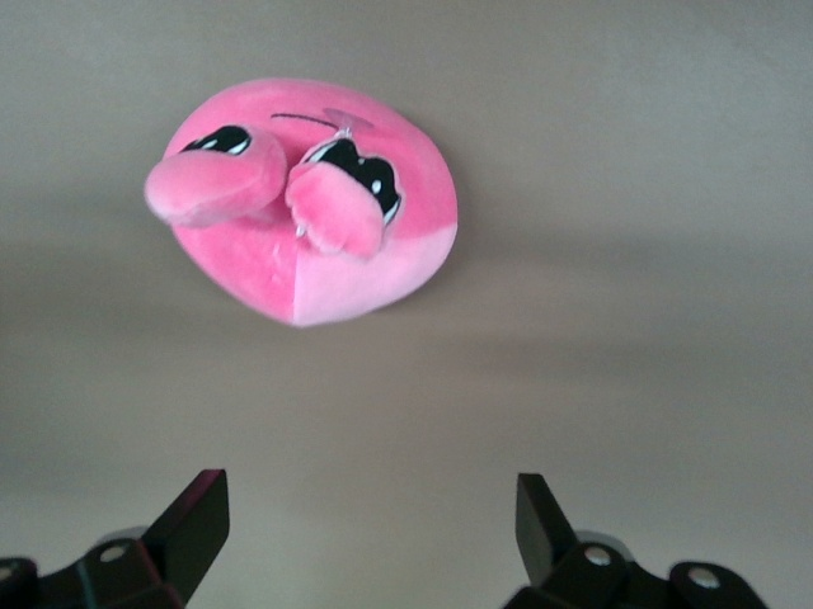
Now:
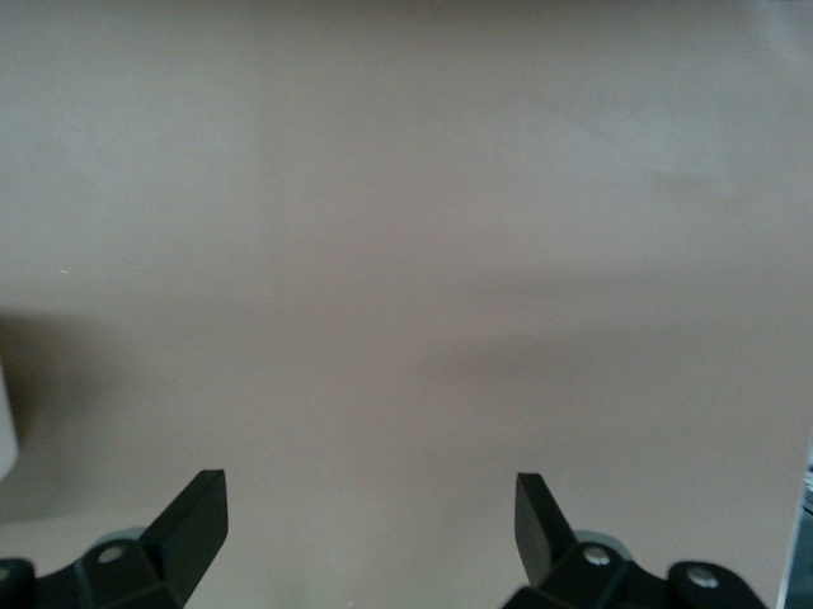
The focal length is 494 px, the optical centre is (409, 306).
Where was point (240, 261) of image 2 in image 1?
hidden
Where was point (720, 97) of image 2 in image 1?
out of view
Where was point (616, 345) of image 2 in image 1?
[697, 379]
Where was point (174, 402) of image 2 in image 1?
[76, 368]
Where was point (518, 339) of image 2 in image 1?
[555, 351]
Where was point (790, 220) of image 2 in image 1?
out of view
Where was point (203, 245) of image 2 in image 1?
[112, 158]
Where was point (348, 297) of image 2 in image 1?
hidden
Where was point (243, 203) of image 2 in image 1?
[169, 101]
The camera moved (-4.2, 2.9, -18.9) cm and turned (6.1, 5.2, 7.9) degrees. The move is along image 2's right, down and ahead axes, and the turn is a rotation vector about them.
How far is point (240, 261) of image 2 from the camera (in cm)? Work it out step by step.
Same point in image 1: hidden, so can't triangulate
Estimated depth ≈ 56.0 cm
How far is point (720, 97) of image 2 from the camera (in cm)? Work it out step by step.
Same point in image 1: out of view, so can't triangulate
Estimated depth ≈ 58.3 cm
